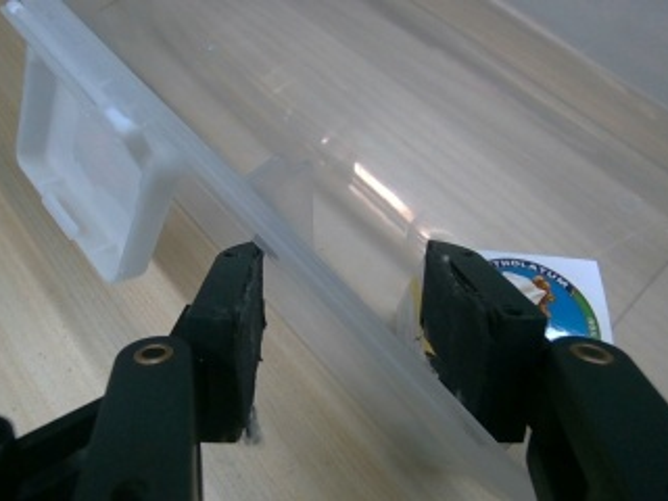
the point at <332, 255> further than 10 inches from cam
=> no
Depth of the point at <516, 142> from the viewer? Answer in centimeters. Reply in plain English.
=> The distance between the lens and the point at <516, 142> is 22.5 centimeters.
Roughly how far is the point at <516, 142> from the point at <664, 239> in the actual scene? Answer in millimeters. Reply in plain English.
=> The real-world distance between the point at <516, 142> and the point at <664, 239> is approximately 75 millimeters.
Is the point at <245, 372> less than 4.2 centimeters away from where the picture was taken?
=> no
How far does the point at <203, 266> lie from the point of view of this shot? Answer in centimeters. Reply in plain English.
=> The estimated depth of the point at <203, 266> from the camera is 19.3 centimeters.
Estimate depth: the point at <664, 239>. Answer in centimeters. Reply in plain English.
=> The point at <664, 239> has a depth from the camera of 20.6 centimeters.
